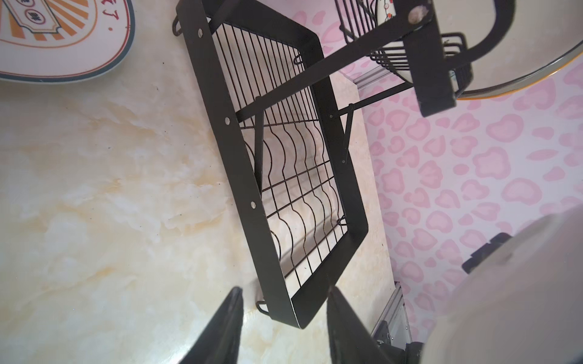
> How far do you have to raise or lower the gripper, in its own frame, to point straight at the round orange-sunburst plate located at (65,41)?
11.3 cm up.
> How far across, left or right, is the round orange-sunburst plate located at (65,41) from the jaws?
19.7 cm to the left.
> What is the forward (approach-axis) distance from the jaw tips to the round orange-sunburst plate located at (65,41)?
Around 16.2 cm.
